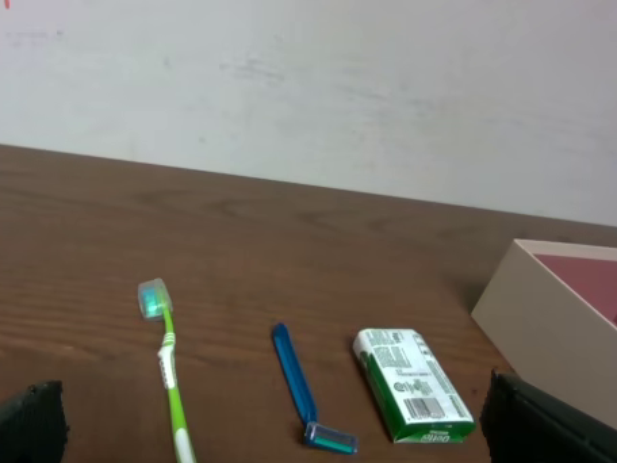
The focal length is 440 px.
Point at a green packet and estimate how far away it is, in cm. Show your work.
Location: (412, 386)
Opposite edges: (389, 328), (437, 441)
Apparent size = sqrt((437 - 389)**2 + (441 - 328)**2) = 123 px
True size ~ 8.6 cm
Distance from the camera = focal length * true size / apparent size = 440 * 8.6 / 123 = 30.8 cm
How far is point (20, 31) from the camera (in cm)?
48.7
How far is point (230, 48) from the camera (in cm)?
52.2
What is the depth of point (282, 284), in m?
0.420
